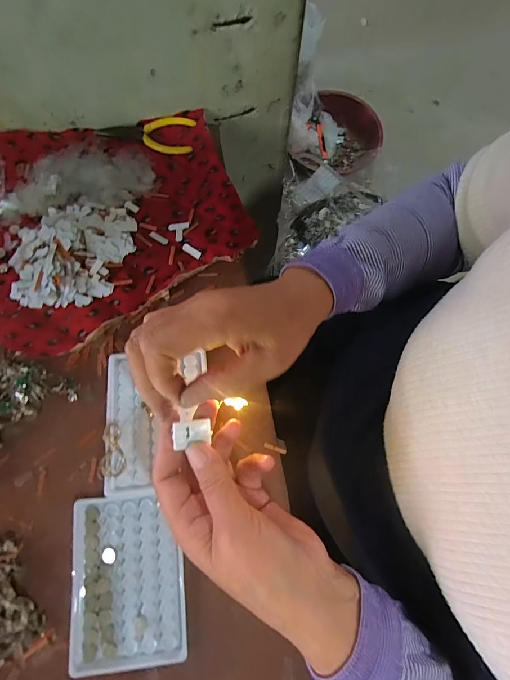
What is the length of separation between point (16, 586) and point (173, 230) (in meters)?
0.366

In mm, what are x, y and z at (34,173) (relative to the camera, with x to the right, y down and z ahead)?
(-260, -196, 387)

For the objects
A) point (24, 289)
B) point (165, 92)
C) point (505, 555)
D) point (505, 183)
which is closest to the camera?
point (505, 555)

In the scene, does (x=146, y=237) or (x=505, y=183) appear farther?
(x=146, y=237)

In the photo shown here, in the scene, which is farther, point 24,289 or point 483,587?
point 24,289

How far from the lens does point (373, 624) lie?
0.203m

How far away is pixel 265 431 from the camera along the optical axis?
1.054ft

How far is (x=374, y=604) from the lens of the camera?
0.214 meters

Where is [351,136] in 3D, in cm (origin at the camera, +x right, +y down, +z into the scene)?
(40.0, -84.3, 136.2)

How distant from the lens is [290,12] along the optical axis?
0.338 m

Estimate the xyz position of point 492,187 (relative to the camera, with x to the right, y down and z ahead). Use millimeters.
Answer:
(196, -126, 271)

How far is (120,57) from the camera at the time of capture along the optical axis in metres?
0.343

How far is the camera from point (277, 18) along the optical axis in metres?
0.341

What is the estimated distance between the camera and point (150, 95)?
385 mm

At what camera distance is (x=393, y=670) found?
193 mm

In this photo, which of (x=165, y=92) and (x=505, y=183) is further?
(x=165, y=92)

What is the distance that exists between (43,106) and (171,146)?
5.84 inches

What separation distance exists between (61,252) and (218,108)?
0.870ft

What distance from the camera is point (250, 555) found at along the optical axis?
19.5 cm

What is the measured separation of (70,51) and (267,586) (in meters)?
0.497

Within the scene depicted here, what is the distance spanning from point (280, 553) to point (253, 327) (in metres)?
0.137

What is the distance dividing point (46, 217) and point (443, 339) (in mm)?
410

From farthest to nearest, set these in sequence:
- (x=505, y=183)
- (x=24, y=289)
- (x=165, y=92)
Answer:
(x=165, y=92) → (x=24, y=289) → (x=505, y=183)
